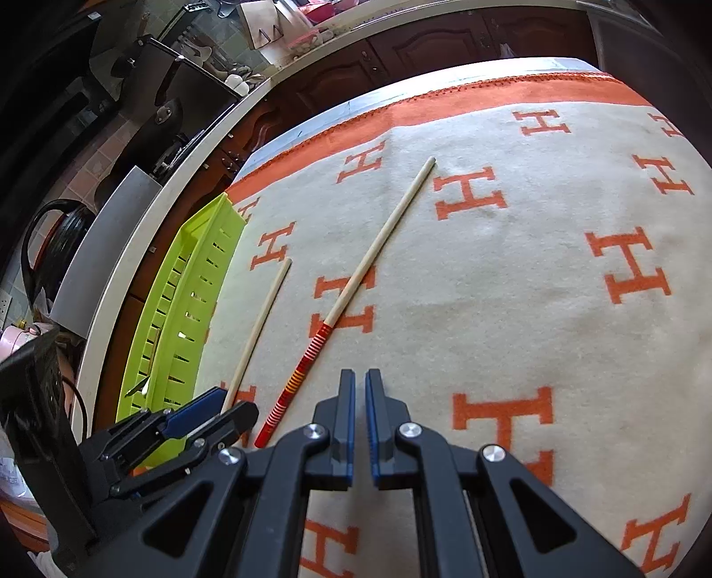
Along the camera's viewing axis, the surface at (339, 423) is 3 in out.
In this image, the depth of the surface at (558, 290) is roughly 4 in.
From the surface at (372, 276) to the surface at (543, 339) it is 4 in.
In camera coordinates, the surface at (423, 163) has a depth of 7 in.
